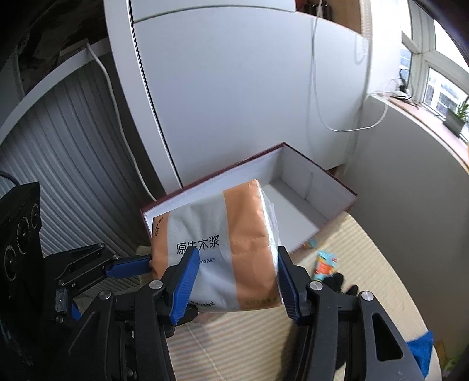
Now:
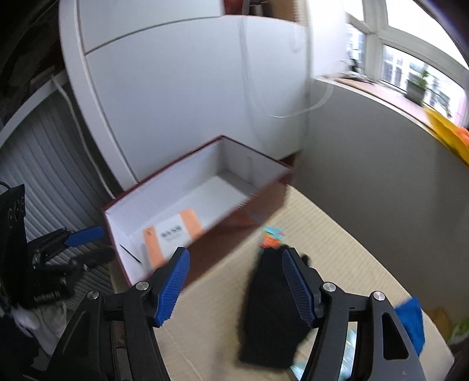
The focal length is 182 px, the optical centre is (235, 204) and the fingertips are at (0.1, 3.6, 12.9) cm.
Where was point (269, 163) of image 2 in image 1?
[334, 186]
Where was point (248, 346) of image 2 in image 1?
[290, 373]
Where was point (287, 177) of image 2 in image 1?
[352, 205]
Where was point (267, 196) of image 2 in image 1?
[331, 225]
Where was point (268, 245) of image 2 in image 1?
[321, 271]
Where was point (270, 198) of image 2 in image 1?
[332, 226]
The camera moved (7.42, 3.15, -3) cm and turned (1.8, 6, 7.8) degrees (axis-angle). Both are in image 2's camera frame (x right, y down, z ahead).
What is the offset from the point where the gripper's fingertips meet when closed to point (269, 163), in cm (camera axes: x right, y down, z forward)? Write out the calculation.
Match in image 1: (334, 186)
Lens distortion: too large to triangulate
Depth by eye ≈ 32.1 cm
Right of the camera ≈ 6.3 cm
Down from the camera ≈ -7.4 cm
From the fingertips = (right, down, depth) - fingertips = (6.3, -7.4, 32.1) - (0.1, 3.6, 12.9) = (6.2, -11.0, 19.2) cm
Is that point where the fingertips would close? no
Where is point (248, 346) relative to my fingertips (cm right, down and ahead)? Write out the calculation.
Match in image 1: (290, 373)
Lens distortion: too large to triangulate
Depth by eye ≈ 18.2 cm
Right of the camera ≈ 1.8 cm
Down from the camera ≈ 18.6 cm
From the fingertips = (right, down, depth) - fingertips = (1.8, 18.6, 18.2) - (0.1, 3.6, 12.9) = (1.7, 15.0, 5.3) cm
Is that point where the fingertips would close? no
